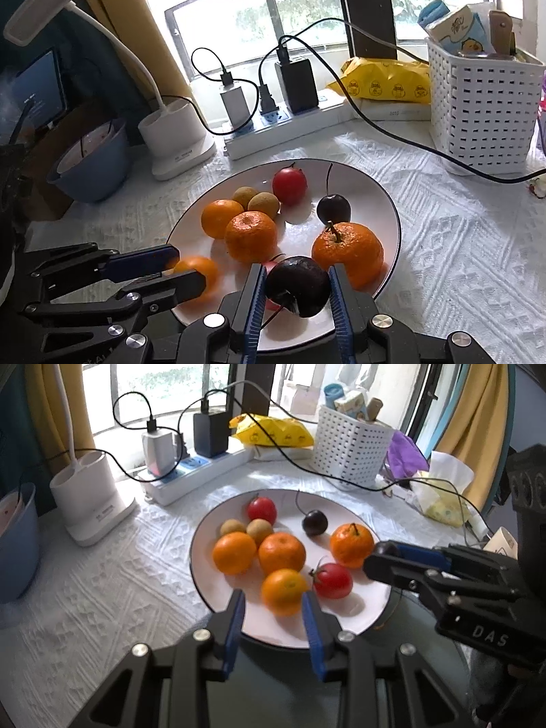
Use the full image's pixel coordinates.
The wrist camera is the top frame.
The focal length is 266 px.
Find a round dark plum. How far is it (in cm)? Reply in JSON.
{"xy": [298, 286], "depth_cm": 10.6}
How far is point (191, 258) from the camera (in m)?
0.17
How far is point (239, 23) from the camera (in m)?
1.50
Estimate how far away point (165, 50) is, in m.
0.31
